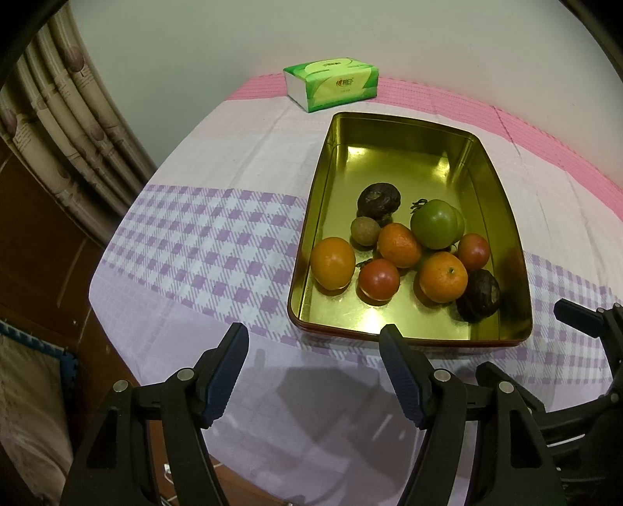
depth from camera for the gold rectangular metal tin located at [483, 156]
19.0 centimetres
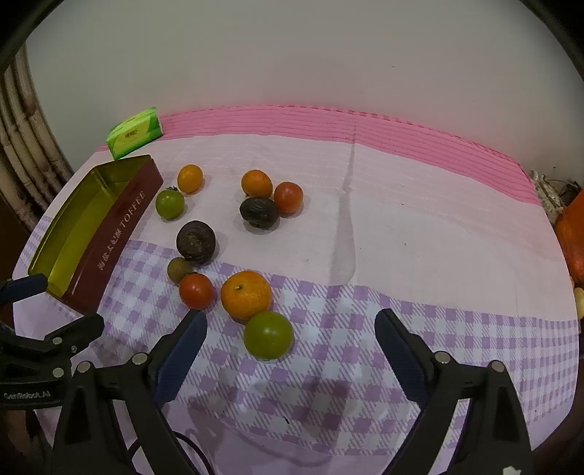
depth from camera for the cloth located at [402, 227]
22.7 centimetres
